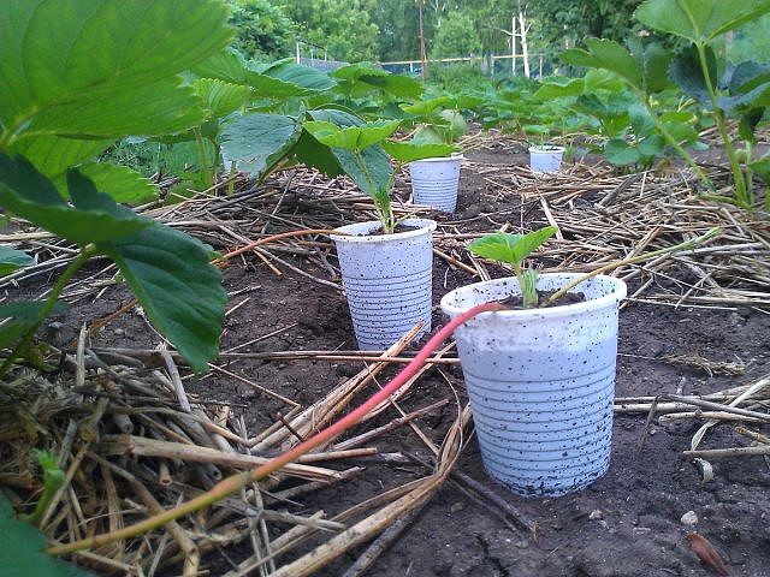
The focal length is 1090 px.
What is the longest measurement of the white plastic cup at <540, 382>? Give it in m. Leave out the unit.
=> 0.096
Can the hand, opened 0.1m, get around the white plastic cup at <540, 382>?
=> yes
How broad is the green shoot at <515, 256>? Give it in m. Leave out the unit.
=> 0.037
What's the minimum gripper opening that fits around the young plant stem at <284, 458>? Give it in m. Leave out the unit.
=> 0.003
